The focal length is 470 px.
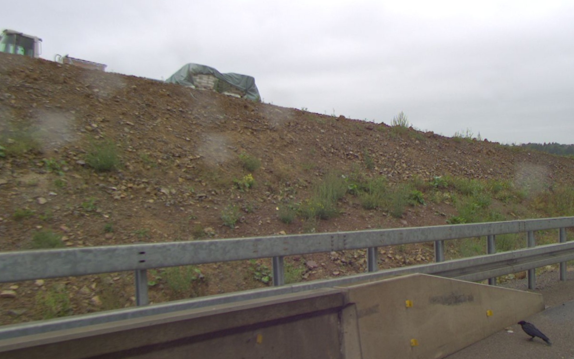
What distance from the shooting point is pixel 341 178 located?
40.2 feet

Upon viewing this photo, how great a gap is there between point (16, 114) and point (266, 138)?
6.56m

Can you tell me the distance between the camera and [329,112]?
19.7 m

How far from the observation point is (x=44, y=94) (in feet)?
37.1

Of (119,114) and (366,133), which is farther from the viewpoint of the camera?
(366,133)

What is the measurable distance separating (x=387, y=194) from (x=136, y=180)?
703 centimetres

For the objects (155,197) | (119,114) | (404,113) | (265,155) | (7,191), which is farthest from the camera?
(404,113)

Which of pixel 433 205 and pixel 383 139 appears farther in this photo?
pixel 383 139

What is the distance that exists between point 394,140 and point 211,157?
9.16 meters

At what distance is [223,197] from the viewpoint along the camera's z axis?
1047 cm

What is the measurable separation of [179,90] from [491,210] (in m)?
10.0

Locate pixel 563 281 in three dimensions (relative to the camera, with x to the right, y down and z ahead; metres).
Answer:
(4.96, 1.75, 8.03)

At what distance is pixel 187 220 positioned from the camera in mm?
8755

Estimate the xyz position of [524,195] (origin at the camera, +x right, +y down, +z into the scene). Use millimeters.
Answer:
(9844, 651, 18769)

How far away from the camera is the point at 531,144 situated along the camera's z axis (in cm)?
2884

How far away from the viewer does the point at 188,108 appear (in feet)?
46.4

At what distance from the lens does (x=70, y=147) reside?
998 centimetres

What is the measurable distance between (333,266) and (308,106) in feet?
36.3

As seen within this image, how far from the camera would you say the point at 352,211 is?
1198cm

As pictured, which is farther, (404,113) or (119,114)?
(404,113)

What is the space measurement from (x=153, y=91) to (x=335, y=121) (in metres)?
7.31

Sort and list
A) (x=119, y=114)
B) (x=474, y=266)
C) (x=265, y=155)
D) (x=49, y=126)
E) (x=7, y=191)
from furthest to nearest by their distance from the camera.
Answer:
(x=265, y=155) > (x=119, y=114) > (x=49, y=126) > (x=7, y=191) > (x=474, y=266)

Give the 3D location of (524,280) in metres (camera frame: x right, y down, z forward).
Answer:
(4.49, 1.83, 8.53)
